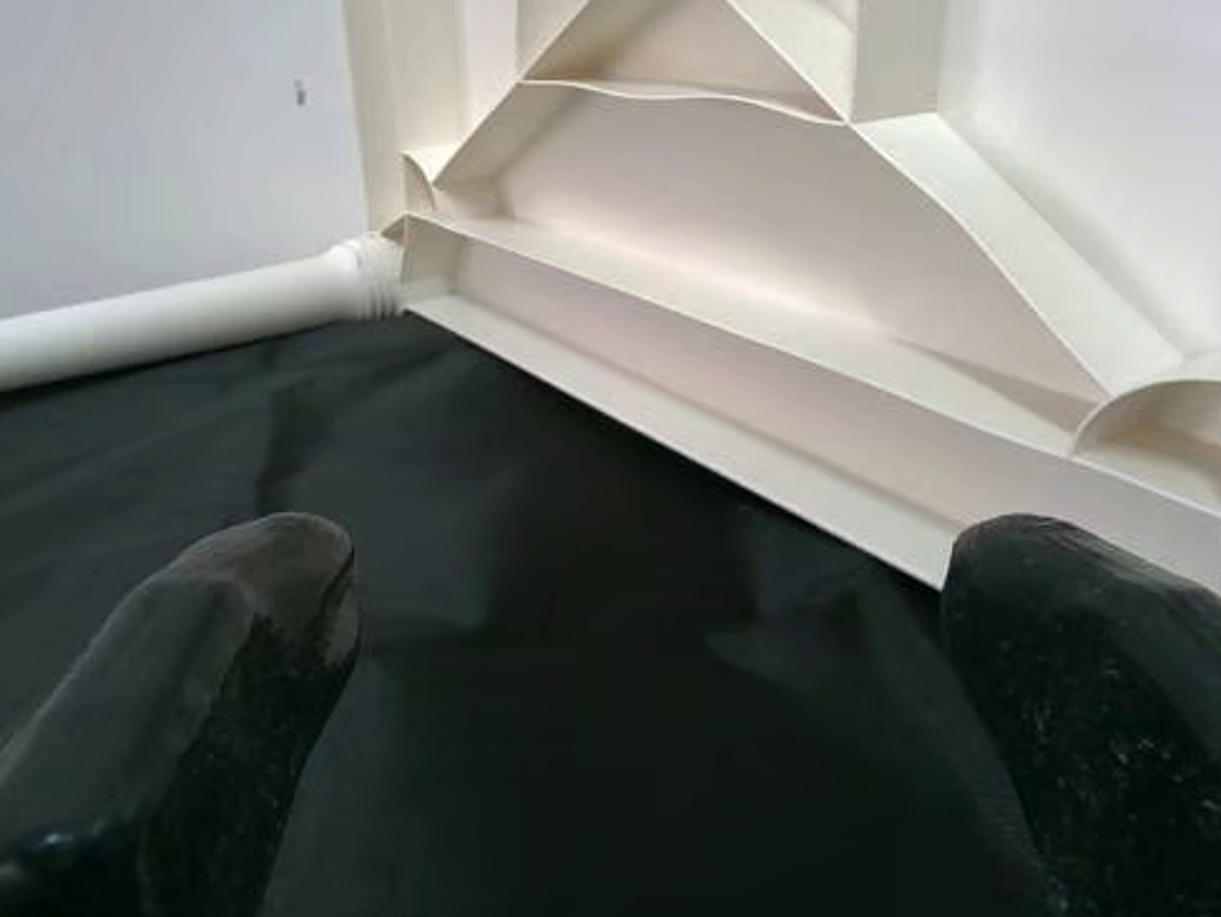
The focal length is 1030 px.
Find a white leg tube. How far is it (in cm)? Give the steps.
Location: (350, 282)
Endpoints: (78, 305), (91, 371)
Size in the image = √((91 - 78)² + (371 - 305)²) = 67 px
True size ≈ 3.3 cm
Depth = focal length · true size / size in the image = 1030 · 3.3 / 67 = 50.7 cm
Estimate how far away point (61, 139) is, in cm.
55.7
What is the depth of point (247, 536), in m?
0.090
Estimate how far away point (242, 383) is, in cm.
48.0
